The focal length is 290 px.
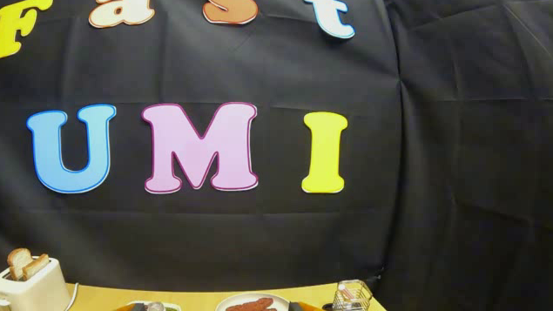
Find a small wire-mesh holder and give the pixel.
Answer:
(352, 300)

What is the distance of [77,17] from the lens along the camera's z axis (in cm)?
73.2

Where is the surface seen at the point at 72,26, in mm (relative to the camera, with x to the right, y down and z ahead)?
(-678, -571, 727)

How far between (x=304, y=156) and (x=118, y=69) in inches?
26.95

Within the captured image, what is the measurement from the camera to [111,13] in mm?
766

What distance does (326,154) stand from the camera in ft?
3.12

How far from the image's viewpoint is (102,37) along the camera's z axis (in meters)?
0.76

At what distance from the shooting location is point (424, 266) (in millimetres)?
861

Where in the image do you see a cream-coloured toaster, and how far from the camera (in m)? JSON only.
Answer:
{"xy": [31, 296], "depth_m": 0.366}

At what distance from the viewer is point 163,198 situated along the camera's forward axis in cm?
80.5

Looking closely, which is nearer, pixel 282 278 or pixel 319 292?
pixel 319 292

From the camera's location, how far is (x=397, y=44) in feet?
3.46

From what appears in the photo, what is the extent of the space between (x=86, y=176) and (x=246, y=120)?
21.37 inches

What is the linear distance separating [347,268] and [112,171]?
0.91 metres

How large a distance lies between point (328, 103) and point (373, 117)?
188 mm

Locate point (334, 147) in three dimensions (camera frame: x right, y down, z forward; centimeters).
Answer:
(20.0, -3.4, 96.2)

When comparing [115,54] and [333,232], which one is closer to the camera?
[115,54]

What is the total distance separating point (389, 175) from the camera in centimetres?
102.7
